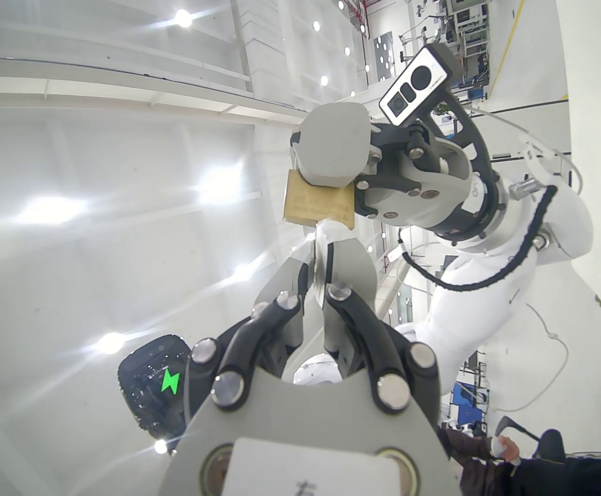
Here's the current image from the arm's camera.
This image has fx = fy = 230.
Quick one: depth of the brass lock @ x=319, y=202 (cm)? roughly 15 cm
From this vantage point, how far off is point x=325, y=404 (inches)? roughly 2 in
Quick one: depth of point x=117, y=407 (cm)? roughly 228 cm
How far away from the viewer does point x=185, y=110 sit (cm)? roughly 261 cm
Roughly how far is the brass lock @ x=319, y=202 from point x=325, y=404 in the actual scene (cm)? roughly 11 cm
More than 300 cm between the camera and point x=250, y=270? yes
